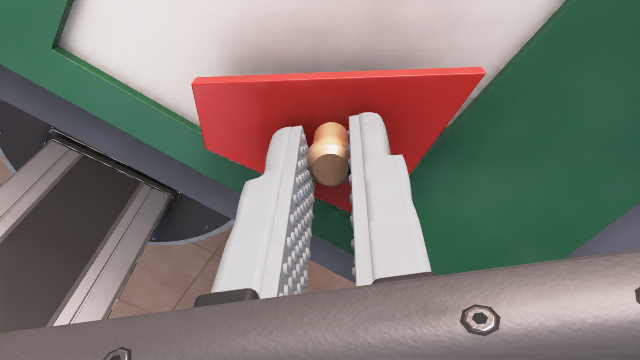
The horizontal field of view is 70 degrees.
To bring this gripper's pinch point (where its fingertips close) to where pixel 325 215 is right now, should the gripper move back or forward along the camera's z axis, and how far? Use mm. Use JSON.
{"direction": "forward", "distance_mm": 49}

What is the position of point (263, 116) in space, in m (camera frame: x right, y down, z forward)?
(-0.019, -0.021, 0.153)

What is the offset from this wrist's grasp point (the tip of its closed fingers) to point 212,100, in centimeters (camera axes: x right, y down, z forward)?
(-3.9, -1.5, -0.2)

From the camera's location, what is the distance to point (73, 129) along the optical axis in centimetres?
20.1

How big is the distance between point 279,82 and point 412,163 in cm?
5.4

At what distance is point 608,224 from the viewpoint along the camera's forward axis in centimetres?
19.9

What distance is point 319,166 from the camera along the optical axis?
0.139m

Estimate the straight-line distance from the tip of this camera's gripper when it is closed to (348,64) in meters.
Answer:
0.036

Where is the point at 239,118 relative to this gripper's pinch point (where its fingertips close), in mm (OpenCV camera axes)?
(-31, -9, 1)

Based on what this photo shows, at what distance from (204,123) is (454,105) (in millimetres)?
83

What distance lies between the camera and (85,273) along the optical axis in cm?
60.0

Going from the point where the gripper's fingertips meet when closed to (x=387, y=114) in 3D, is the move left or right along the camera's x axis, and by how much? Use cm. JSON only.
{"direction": "right", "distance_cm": 1.9}

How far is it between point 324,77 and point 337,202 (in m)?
0.049

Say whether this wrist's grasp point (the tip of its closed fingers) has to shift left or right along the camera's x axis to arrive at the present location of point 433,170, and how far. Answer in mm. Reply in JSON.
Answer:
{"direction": "right", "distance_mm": 43}

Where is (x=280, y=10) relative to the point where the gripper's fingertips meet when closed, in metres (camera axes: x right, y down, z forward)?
(-0.018, -0.048, 0.007)

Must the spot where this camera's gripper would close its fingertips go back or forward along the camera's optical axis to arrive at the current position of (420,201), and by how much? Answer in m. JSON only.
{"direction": "forward", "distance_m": 0.043}

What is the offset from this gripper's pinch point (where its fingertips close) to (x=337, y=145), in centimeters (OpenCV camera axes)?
(0.1, 0.1, -1.5)

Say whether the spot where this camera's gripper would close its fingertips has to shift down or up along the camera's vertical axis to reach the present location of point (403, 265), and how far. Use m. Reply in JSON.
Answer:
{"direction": "down", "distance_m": 0.027}

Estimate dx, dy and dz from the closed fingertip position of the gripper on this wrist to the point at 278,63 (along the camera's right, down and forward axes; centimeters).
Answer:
(-1.9, -3.2, 1.7)

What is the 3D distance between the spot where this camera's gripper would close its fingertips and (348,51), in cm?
3.9
